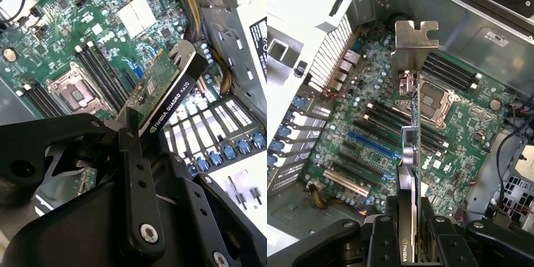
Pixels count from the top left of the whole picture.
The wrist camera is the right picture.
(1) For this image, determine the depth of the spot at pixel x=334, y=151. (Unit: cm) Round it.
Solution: 39
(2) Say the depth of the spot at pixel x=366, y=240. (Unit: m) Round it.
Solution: 0.10
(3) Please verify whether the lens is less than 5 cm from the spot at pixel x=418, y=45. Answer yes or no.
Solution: no
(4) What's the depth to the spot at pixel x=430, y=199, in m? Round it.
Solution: 0.40
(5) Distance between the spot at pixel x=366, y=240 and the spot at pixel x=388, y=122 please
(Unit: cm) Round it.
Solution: 30
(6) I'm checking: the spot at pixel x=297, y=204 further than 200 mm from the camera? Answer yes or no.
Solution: yes
